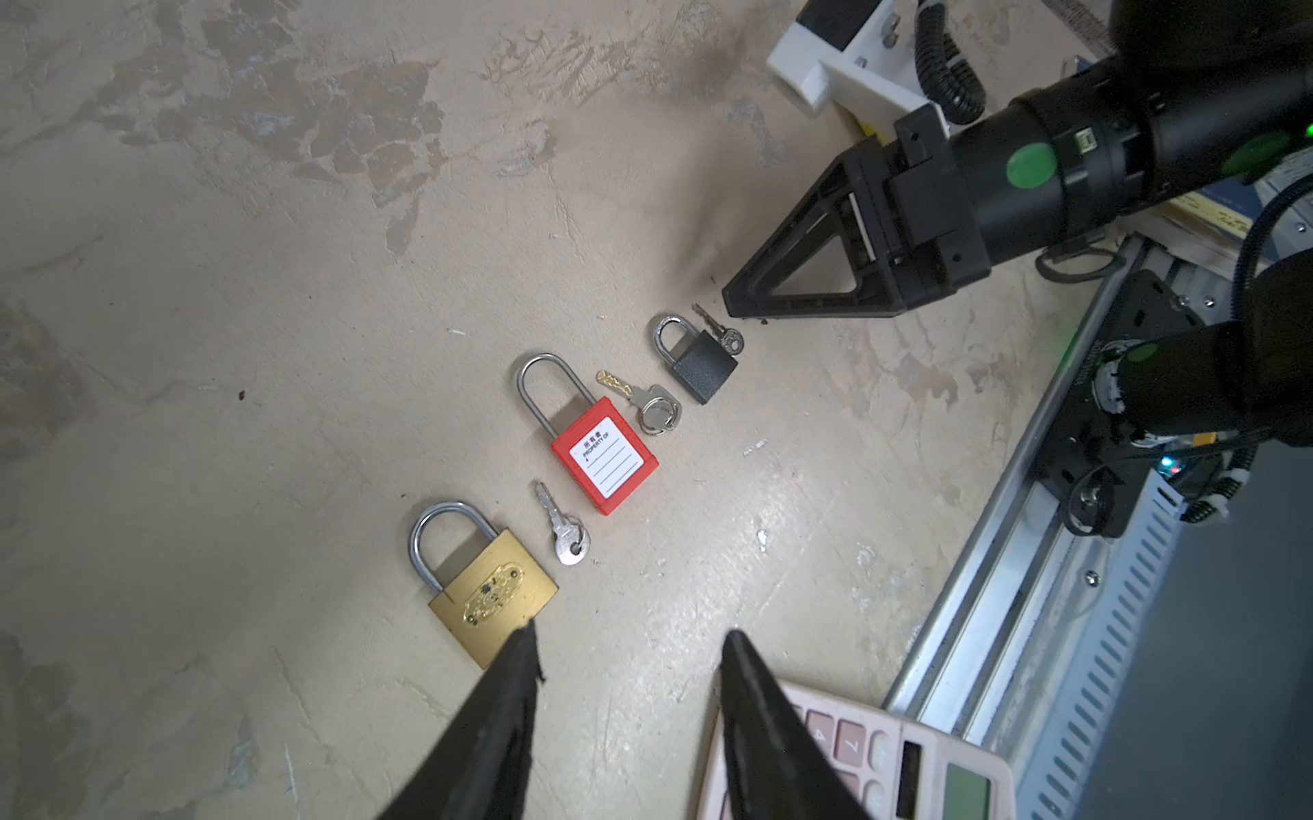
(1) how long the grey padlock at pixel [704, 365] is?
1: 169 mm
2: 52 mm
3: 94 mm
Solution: 2
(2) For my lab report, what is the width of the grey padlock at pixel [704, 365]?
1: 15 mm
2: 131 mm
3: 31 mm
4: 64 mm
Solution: 3
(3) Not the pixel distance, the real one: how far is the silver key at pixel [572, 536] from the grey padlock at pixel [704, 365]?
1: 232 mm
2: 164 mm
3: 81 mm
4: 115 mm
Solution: 4
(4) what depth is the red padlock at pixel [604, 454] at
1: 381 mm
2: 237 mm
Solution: 2
